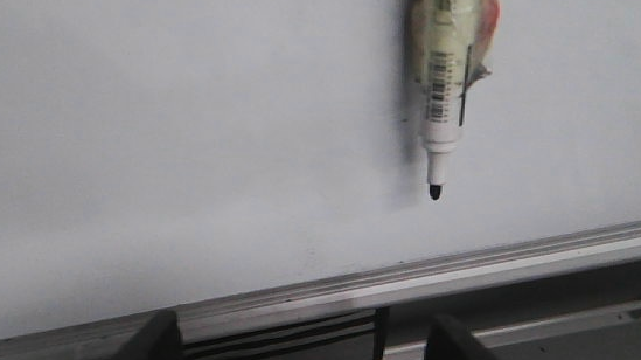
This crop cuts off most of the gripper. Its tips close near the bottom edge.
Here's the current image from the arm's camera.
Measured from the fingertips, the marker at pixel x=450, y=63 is 4.3 inches away.
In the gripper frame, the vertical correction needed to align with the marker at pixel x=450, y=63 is 1.8 inches up.
